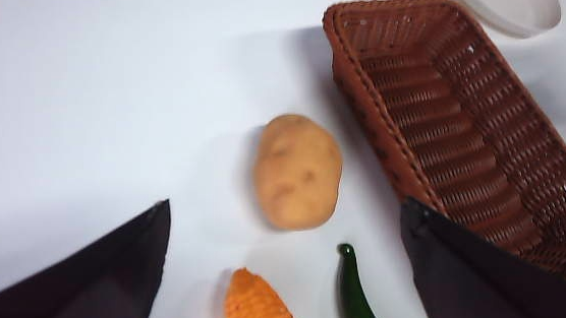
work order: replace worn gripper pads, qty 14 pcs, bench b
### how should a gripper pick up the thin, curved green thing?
gently, across its narrow middle

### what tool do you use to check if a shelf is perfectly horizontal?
a spirit level

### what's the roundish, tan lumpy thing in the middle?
it looks like a potato.

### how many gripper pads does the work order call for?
14 pcs

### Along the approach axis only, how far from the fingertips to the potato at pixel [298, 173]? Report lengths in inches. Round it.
around 7 in

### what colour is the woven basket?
reddish brown

